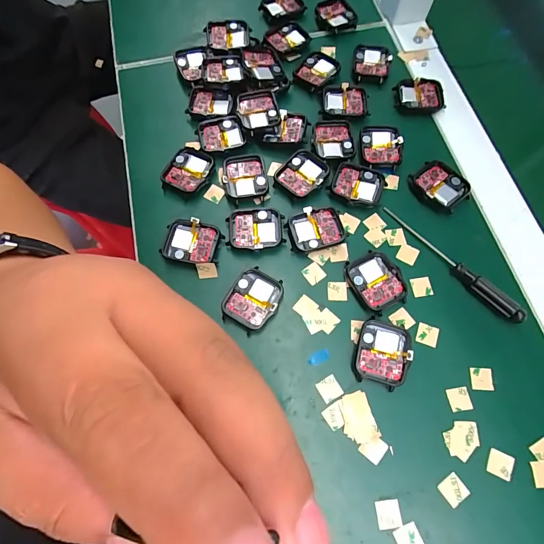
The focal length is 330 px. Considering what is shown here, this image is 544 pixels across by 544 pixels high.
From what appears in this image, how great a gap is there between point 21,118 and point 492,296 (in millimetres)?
683

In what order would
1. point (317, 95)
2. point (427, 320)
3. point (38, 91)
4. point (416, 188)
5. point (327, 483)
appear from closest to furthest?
point (327, 483)
point (427, 320)
point (416, 188)
point (317, 95)
point (38, 91)

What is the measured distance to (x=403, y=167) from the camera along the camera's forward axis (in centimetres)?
29.9

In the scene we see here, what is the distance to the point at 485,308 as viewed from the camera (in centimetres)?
25.9

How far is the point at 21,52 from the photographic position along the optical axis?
48.3 centimetres

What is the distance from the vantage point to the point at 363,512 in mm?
216

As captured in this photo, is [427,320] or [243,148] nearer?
[427,320]

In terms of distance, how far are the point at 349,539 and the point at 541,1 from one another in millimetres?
1496

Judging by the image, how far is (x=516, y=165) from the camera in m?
0.75

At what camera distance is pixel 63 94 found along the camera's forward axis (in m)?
0.54

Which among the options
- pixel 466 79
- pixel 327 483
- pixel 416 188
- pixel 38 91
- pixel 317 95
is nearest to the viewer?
pixel 327 483

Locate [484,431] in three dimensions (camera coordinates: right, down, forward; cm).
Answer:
(14.8, 11.1, 23.1)

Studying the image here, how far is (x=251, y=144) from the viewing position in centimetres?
31.0

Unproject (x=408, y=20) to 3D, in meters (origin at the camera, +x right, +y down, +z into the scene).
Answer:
(0.150, -0.276, 0.362)

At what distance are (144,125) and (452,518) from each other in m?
0.42

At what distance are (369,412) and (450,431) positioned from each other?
5.6cm

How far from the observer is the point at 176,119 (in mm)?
335

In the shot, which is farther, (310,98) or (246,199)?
(310,98)

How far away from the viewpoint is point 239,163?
29.8 centimetres

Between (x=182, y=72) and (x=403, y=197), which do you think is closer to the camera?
(x=403, y=197)

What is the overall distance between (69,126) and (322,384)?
586 mm

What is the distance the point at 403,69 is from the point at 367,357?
0.30 metres

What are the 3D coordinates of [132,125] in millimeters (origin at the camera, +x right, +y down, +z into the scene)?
(-146, -154, 347)
